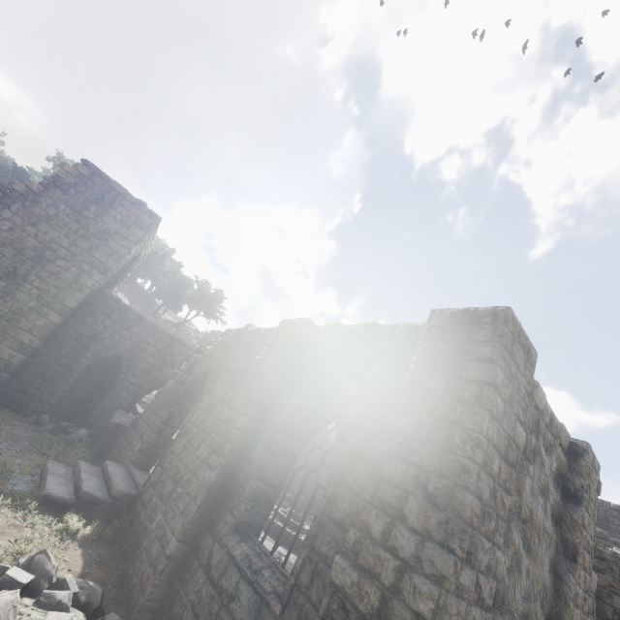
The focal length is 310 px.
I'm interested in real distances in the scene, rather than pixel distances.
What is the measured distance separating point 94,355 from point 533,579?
17.6 meters

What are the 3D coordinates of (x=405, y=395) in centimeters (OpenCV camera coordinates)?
(149, 134, 485)

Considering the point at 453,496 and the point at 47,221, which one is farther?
the point at 47,221

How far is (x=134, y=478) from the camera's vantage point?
9852 millimetres

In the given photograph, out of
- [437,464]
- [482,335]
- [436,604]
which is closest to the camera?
[436,604]

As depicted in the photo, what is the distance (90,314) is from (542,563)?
18.4m

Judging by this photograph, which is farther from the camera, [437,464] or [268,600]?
[268,600]

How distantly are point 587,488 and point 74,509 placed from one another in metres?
11.8

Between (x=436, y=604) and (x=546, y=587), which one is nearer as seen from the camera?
(x=436, y=604)

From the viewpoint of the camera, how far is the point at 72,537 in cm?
721

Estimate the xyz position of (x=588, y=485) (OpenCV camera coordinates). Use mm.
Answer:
(5850, 3693, 6512)

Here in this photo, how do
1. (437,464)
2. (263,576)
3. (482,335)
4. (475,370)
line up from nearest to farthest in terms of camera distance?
(437,464)
(475,370)
(482,335)
(263,576)

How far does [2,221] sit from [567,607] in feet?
69.8

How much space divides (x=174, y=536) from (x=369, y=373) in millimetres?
5217

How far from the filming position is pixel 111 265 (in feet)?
49.4

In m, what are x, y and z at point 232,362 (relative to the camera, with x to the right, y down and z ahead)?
(-2.72, 1.84, 10.80)

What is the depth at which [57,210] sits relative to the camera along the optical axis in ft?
46.8

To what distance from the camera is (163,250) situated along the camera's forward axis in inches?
2635

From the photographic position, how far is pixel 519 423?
4.56 m

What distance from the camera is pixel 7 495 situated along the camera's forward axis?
281 inches

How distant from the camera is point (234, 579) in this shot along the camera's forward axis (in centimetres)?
521

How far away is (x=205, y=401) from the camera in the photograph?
10.2 meters

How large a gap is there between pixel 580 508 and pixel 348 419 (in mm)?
5071
